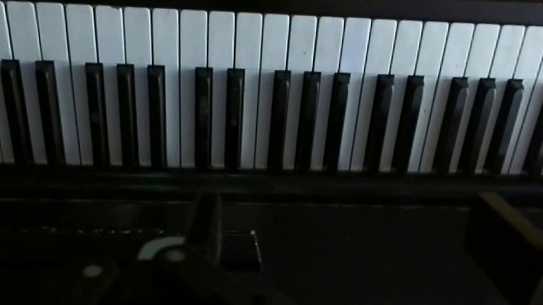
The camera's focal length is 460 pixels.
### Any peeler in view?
no

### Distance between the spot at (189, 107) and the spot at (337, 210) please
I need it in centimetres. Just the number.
16.9

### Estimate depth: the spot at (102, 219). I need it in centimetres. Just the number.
33.6

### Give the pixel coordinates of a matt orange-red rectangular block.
not in view

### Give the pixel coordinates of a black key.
(203, 118)

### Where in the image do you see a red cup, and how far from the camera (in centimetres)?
not in frame

